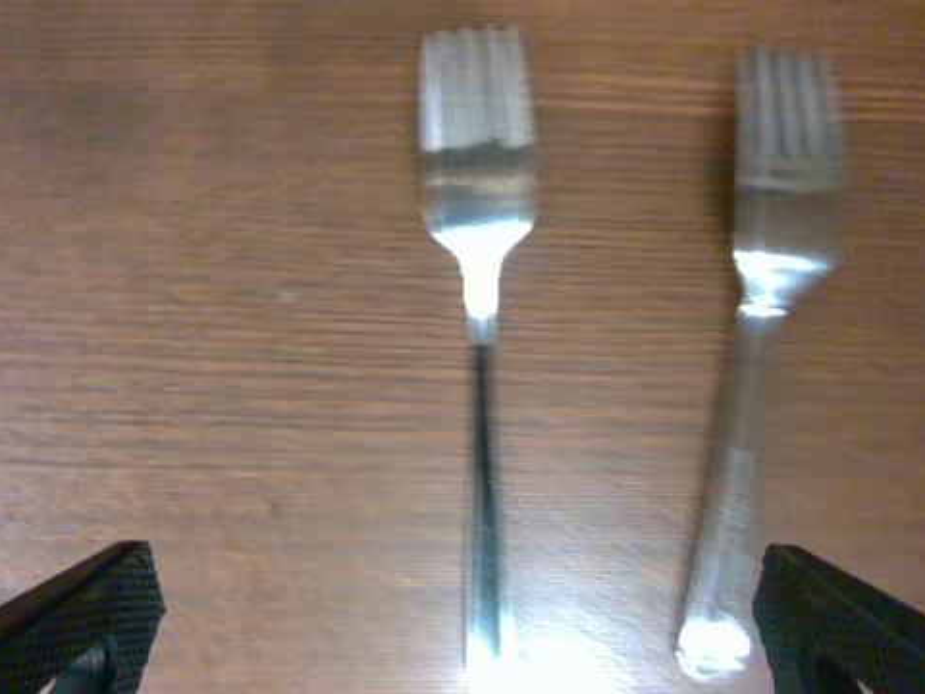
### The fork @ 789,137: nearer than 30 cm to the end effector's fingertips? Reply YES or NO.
YES

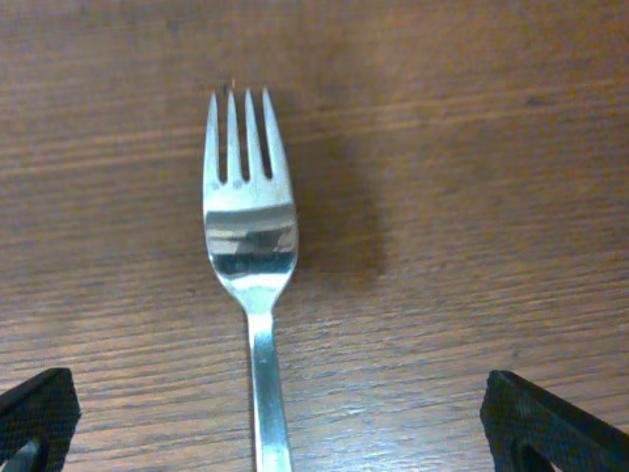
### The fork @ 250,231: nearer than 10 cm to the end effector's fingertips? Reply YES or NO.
YES

